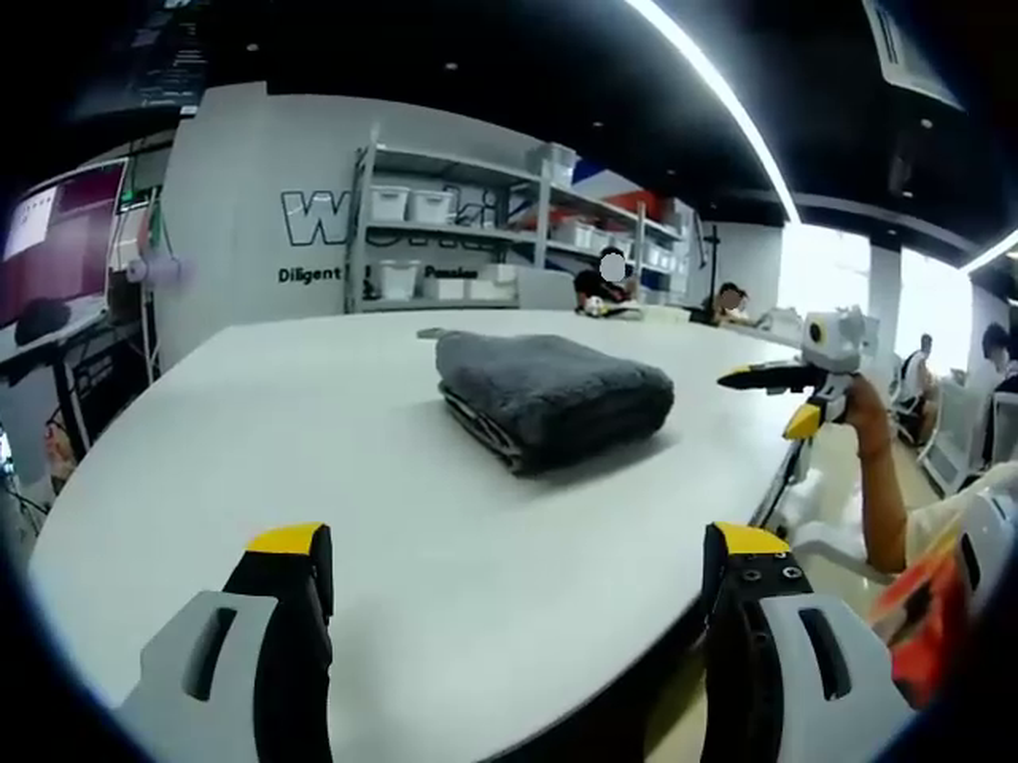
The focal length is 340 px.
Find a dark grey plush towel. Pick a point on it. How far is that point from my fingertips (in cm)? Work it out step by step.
Where the fingertips would meet: at (508, 511), depth: about 12.4 cm
Dark grey plush towel: at (546, 401), depth: about 21.3 cm
Ahead = object depth - fingertip depth = 21.3 - 12.4 = 8.9 cm
Right of the fingertips: about 2.2 cm
Down from the fingertips: about -3.8 cm
Straight-line distance = sqrt(ahead^2 + right^2 + down^2) = sqrt(8.9^2 + 2.2^2 + (-3.8)^2) = 9.9 cm
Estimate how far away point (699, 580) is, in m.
0.130
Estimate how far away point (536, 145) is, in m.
3.073
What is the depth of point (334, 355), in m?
0.509
